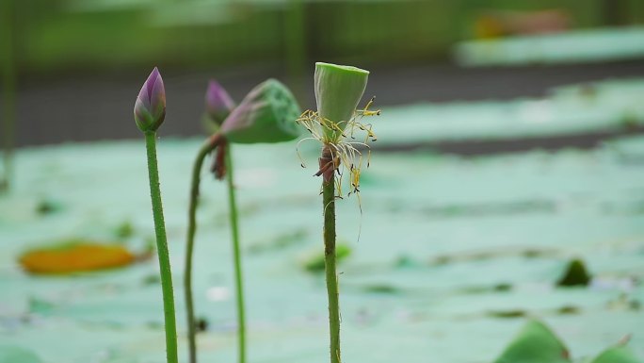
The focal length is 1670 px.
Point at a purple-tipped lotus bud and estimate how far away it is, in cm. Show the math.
Position in the image: (151, 103)
Opposite edges: (145, 131), (155, 67)
Span in pixels = √((155 − 145)² + (131 − 67)²) = 65 px
Physical span ≈ 6.0 cm
Depth = focal length × physical span / span in pixels = 1670 × 6.0 / 65 = 154.2 cm
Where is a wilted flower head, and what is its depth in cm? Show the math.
Position in the image: (340, 123)
Opposite edges: (337, 65), (341, 194)
Span in pixels = √((341 − 337)² + (194 − 65)²) = 129 px
Physical span ≈ 11.5 cm
Depth = focal length × physical span / span in pixels = 1670 × 11.5 / 129 = 148.9 cm
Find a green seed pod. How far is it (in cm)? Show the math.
Position in the image: (264, 116)
Opposite edges: (223, 134), (297, 101)
Span in pixels = √((297 − 223)² + (134 − 101)²) = 81 px
Physical span ≈ 8.6 cm
Depth = focal length × physical span / span in pixels = 1670 × 8.6 / 81 = 177.3 cm
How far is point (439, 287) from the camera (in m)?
2.553
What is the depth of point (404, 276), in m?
2.639
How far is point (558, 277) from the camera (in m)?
2.500
